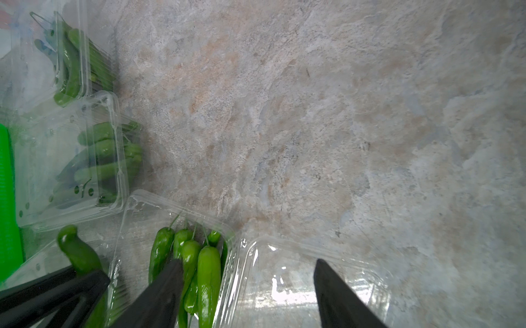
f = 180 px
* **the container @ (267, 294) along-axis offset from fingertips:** 5.7 cm
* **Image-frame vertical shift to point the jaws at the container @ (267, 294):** down
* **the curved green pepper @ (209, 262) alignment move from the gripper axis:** left by 4.4 cm, down by 8.1 cm
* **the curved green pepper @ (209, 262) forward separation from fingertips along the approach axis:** 6.4 cm
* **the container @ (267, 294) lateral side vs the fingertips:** right
